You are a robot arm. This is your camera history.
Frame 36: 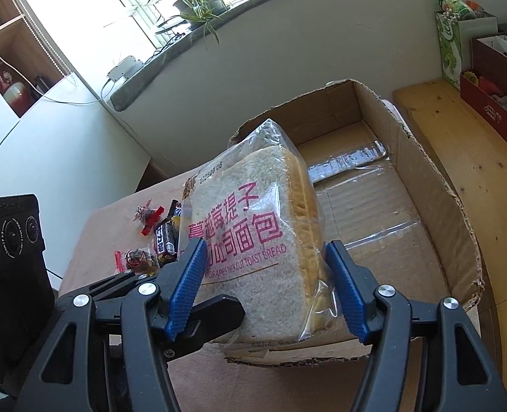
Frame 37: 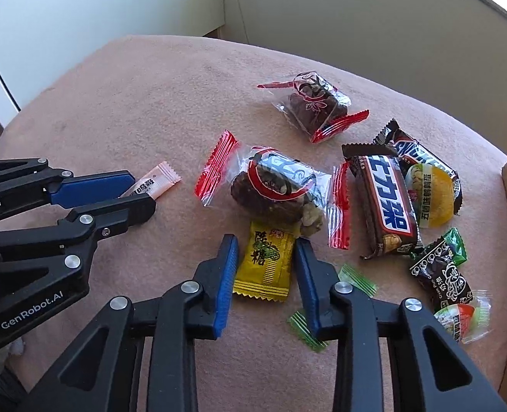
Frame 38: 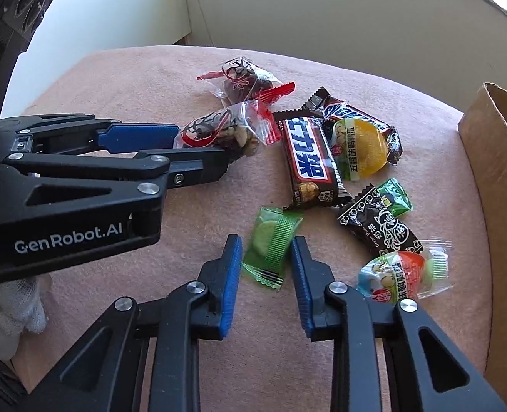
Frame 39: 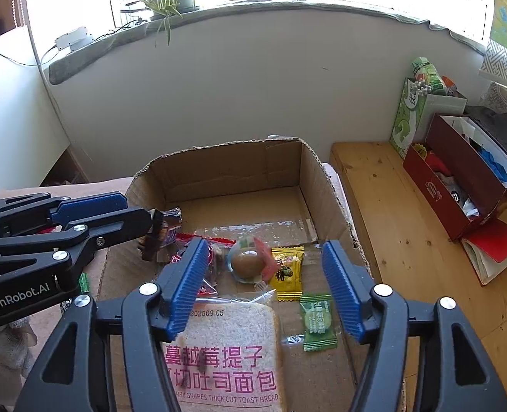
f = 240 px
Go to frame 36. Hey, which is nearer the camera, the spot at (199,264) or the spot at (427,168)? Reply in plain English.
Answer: The spot at (199,264) is nearer the lens.
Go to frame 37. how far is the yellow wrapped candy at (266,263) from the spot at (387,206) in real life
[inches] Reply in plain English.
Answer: Roughly 2.7 inches in a straight line.
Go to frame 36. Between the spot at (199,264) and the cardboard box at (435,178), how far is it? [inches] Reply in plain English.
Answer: Just about 6.0 inches.
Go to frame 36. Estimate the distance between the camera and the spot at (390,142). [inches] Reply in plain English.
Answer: It's 7.7 inches away.
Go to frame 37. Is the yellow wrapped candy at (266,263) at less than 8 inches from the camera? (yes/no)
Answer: yes
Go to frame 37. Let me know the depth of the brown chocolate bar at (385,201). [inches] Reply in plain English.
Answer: 4.4 inches or so.
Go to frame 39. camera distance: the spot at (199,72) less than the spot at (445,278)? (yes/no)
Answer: no
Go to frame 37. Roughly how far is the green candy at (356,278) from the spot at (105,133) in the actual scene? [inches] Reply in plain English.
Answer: My estimate is 8.4 inches.
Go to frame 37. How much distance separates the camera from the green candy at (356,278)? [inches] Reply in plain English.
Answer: 4.4 inches.
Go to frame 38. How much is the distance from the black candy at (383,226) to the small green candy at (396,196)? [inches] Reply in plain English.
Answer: It's about 1.1 inches.
